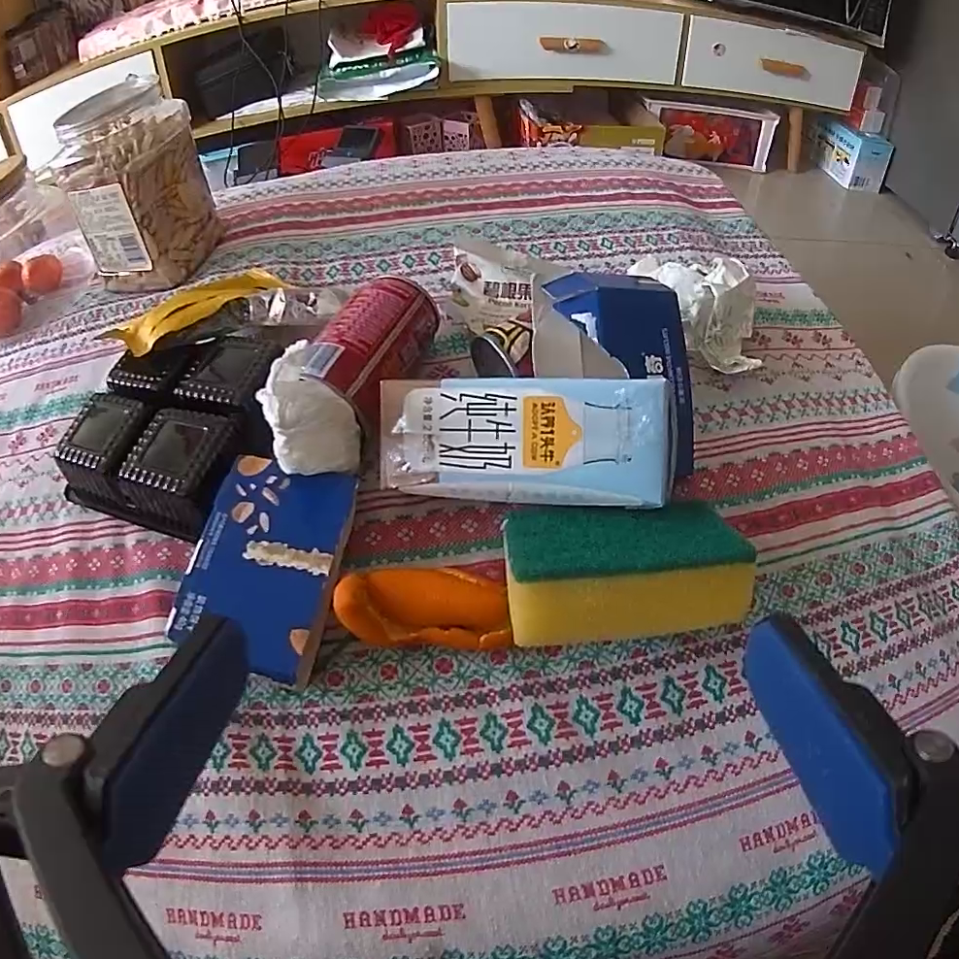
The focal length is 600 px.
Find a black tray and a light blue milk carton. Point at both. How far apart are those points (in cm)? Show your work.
Black tray: pixel (163, 436), depth ≈ 24.6 cm
Light blue milk carton: pixel (532, 441), depth ≈ 22.7 cm
Offset across the image ≈ 16.7 cm
Depth offset = 24.6 - 22.7 = 1.9 cm
Distance = sqrt(offset across the image^2 + depth offset^2) = sqrt(16.7^2 + 1.9^2) = 16.8 cm
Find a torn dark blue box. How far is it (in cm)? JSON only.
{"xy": [610, 329], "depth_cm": 25.7}
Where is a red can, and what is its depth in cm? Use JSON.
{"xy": [377, 334], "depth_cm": 27.7}
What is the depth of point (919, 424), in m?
0.411
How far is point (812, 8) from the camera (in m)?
0.845
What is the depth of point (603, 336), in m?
0.256
